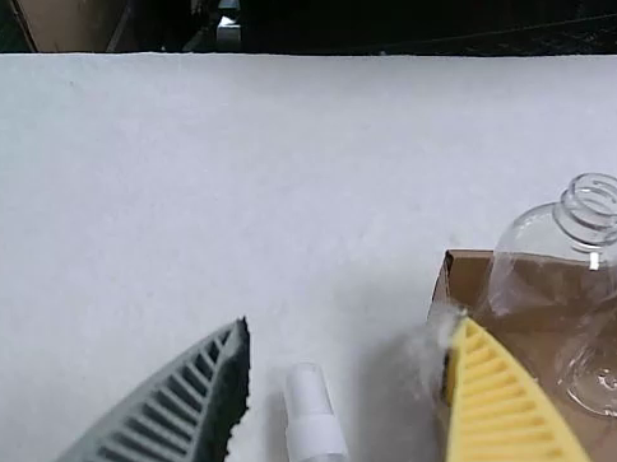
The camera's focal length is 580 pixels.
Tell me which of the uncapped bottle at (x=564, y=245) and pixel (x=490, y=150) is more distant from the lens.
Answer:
pixel (x=490, y=150)
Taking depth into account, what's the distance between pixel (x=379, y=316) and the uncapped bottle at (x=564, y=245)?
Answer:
10.2 centimetres
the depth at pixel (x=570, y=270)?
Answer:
17.2 centimetres
